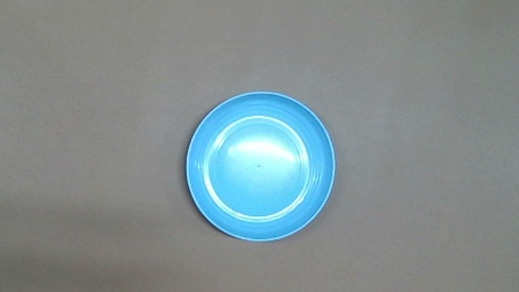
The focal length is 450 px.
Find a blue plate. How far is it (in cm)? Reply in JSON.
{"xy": [259, 155], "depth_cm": 60.1}
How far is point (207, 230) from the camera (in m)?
0.615
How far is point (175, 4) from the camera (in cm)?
58.4
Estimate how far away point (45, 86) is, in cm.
58.7
